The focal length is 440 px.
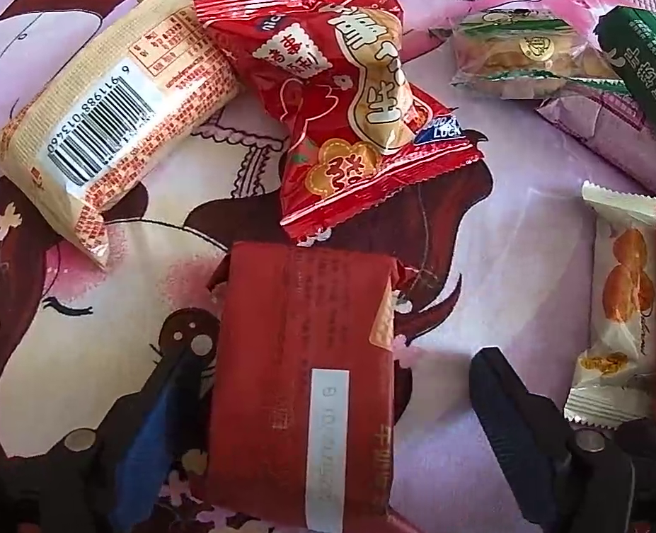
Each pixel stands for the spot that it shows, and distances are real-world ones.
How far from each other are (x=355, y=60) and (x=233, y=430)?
98mm

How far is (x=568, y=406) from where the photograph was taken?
110 mm

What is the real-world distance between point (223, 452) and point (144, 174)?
3.34 inches

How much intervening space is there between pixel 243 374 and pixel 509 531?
0.087 meters

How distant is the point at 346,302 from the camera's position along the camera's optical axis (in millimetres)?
100

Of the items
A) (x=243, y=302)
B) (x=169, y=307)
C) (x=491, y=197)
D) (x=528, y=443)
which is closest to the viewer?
(x=528, y=443)

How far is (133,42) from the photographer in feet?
0.353

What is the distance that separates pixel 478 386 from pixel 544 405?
0.025 meters

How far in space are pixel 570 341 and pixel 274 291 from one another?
0.310 ft

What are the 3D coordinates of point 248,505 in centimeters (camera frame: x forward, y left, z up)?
(8.8, 1.8, -5.5)

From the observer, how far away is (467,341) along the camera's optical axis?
0.121 m

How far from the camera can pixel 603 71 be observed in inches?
4.99

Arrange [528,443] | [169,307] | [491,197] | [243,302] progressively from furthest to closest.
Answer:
[491,197] > [169,307] > [243,302] > [528,443]

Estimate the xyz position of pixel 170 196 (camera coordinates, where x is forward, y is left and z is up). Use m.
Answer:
(0.134, 0.051, 0.022)

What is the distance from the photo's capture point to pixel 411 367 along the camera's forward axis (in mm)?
118

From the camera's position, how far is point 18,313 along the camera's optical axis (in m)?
0.115

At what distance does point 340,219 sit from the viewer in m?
0.122

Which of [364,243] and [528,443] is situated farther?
[364,243]

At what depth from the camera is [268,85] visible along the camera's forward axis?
127 millimetres

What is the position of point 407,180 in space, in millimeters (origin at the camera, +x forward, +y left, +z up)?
(127, -24, 26)

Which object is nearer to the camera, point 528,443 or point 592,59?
point 528,443

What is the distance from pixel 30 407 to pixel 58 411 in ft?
0.035

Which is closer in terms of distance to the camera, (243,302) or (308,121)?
(243,302)
